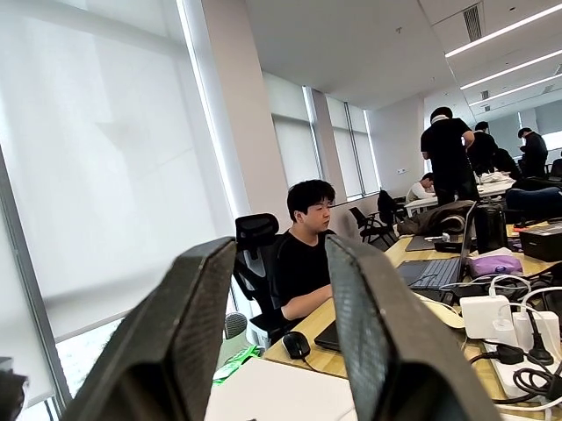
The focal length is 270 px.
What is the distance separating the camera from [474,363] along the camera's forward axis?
1.573ft

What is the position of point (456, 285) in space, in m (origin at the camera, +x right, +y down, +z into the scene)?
(0.509, 0.171, 0.776)

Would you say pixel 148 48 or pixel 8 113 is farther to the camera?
pixel 148 48

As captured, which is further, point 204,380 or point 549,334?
point 549,334

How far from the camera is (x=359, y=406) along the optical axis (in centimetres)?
6.8

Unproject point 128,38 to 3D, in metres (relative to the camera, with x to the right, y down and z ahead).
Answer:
(-0.838, -1.040, 1.468)

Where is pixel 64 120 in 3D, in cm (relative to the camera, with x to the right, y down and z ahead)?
(-97.8, -48.0, 120.5)

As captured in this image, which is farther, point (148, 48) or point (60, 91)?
point (148, 48)

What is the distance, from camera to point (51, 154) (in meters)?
1.150

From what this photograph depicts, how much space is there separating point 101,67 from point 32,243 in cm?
92.3

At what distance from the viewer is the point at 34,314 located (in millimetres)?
1018

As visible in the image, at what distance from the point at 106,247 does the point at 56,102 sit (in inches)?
27.07

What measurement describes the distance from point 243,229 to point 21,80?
114.7 centimetres

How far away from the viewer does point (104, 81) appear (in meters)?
1.356

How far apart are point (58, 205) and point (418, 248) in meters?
1.654

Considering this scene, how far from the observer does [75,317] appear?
114.8 centimetres

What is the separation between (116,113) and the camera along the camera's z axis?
1.383 meters

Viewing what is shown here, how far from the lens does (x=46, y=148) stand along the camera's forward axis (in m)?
1.136

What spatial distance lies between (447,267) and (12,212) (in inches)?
64.21

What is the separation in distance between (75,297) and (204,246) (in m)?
1.410

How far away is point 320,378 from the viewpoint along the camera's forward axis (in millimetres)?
535

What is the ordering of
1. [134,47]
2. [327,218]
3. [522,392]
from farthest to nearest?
1. [134,47]
2. [327,218]
3. [522,392]

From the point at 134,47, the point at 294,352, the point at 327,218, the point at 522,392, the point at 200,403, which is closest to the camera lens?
the point at 200,403
